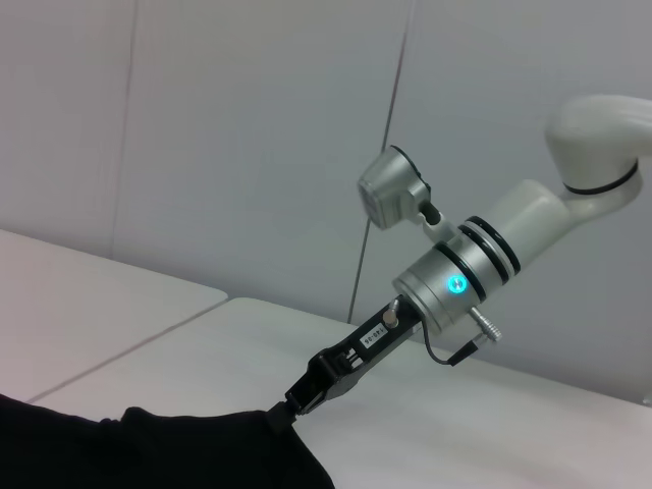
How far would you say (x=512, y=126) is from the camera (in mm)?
785

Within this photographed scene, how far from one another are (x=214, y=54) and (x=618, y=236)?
1.918 ft

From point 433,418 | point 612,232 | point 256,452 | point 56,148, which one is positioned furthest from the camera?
point 56,148

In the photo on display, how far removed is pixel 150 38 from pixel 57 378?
21.05 inches

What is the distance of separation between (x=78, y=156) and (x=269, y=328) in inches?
16.71

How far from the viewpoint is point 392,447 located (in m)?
0.543

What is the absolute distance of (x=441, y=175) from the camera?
32.20 inches

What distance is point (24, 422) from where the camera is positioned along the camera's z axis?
466 mm

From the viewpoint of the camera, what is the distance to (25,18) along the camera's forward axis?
93.4cm

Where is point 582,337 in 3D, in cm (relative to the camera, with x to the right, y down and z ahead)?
(33.7, 11.5, 80.3)

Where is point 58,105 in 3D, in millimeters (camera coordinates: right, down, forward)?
(-393, -216, 946)

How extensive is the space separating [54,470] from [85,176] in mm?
623

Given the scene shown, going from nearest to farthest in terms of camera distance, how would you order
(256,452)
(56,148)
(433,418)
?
(256,452), (433,418), (56,148)

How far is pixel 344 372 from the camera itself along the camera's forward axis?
0.477m

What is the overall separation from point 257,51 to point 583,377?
2.004 feet

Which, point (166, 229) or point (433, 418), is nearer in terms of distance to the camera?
point (433, 418)

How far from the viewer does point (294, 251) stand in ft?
2.918

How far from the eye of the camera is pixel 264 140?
87.4 cm

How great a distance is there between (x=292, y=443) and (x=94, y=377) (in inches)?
7.99

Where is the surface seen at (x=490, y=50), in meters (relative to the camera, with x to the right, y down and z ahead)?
(0.213, -0.246, 0.777)

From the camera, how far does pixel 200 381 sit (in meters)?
0.599

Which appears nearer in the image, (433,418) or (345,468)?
(345,468)

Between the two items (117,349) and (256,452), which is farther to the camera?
(117,349)
